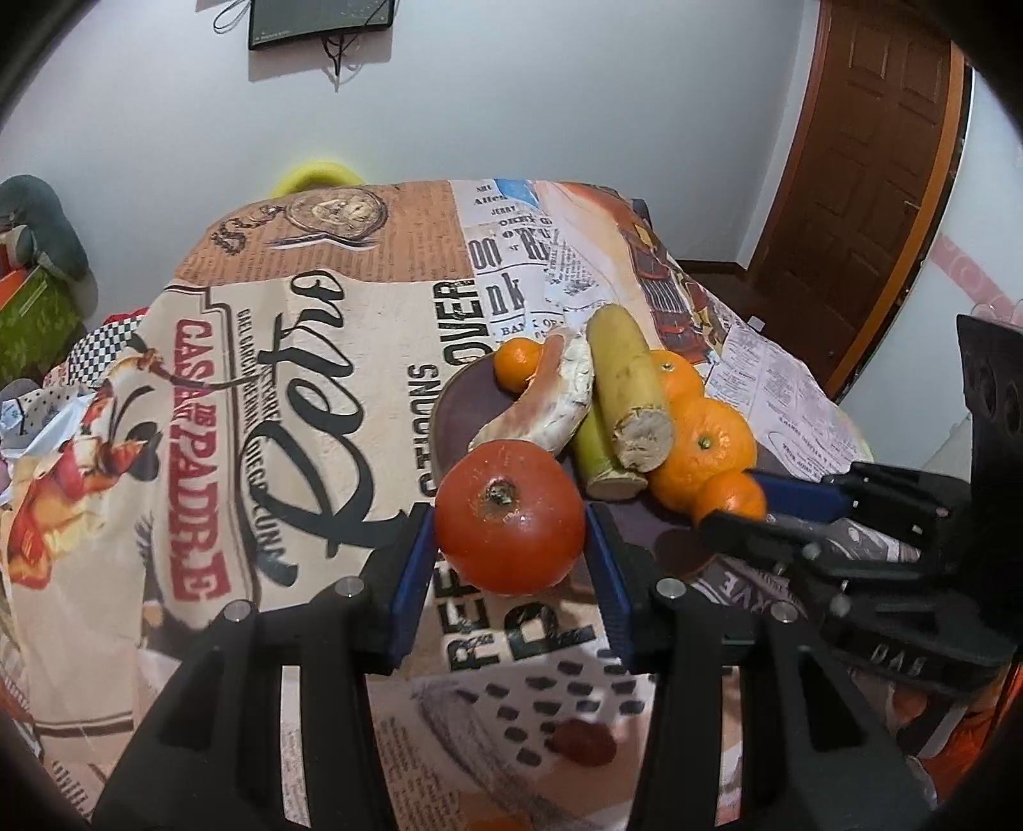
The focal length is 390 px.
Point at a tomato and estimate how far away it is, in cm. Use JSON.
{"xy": [510, 519], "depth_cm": 10.3}
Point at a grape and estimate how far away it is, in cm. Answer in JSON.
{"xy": [584, 741], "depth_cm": 11.6}
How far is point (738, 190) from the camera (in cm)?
151.1
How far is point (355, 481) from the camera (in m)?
0.204
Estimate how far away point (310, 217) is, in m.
0.369
